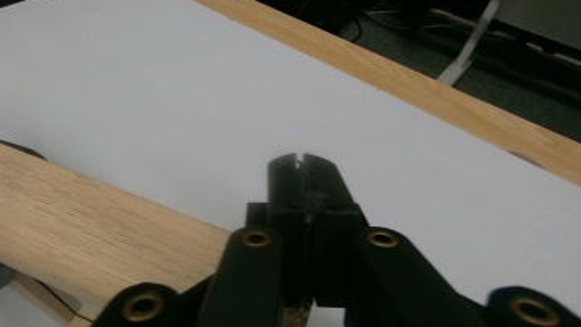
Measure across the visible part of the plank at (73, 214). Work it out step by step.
Real size ≈ 2.8 cm
Edge pixels: (47, 282), (88, 178)
Size in pixels = √((88 − 47)² + (282 − 178)²) = 112 px
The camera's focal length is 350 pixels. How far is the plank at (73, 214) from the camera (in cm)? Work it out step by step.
Distance = focal length × real size / size in pixels = 350 × 2.8 / 112 = 8.7 cm
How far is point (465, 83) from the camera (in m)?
1.45
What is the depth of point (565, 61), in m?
1.56
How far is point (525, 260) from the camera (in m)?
0.24
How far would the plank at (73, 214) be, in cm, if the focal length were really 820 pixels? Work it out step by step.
Distance = focal length × real size / size in pixels = 820 × 2.8 / 112 = 20.5 cm
